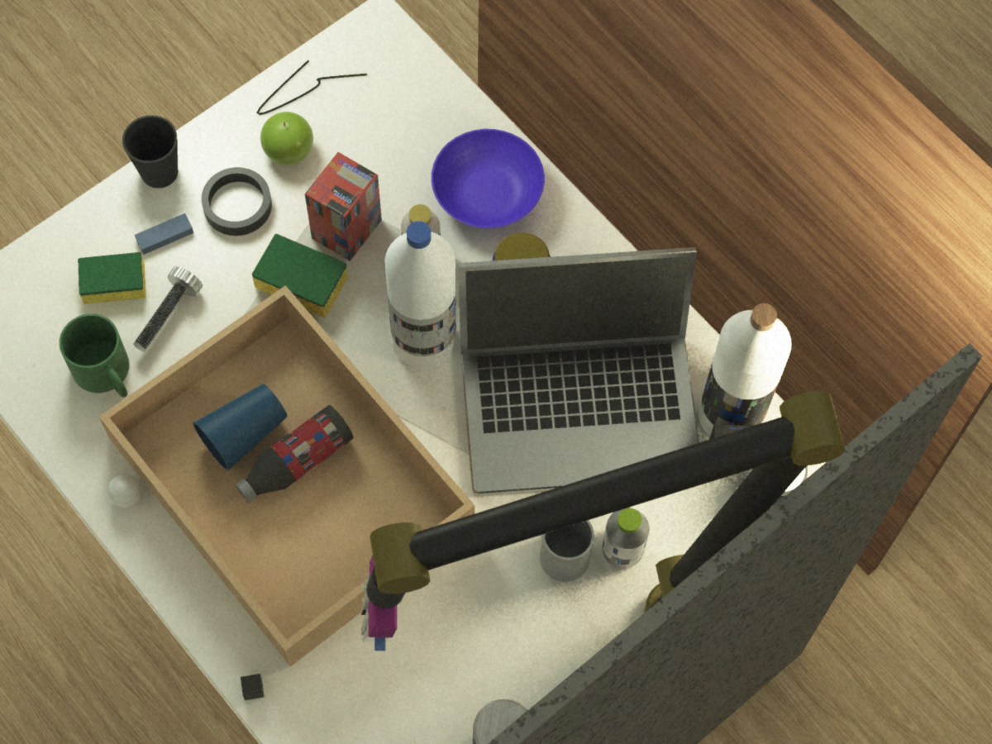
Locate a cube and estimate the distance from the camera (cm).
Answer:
(252, 687), 236.4 cm

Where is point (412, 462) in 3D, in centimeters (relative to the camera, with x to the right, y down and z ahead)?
(-11.1, 12.0, 250.9)

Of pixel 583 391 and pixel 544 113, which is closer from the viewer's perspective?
pixel 583 391

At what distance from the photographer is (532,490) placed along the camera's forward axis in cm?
249.1

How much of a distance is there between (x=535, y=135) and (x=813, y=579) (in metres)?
1.037

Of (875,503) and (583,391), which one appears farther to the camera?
(583,391)

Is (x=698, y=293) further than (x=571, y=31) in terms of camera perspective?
Yes

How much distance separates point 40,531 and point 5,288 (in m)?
0.761

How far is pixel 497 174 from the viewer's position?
8.814 ft

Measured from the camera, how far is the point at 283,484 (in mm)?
2456

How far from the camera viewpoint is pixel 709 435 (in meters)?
2.533

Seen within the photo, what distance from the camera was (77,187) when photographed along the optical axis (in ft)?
11.562

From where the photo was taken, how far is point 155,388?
8.127ft

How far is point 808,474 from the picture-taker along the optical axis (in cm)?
251.5

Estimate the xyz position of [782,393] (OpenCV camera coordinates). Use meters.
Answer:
(0.461, 0.035, 3.059)

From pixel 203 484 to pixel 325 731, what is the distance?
14.43 inches

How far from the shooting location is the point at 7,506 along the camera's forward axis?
10.733 ft

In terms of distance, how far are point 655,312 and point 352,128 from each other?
0.533 metres
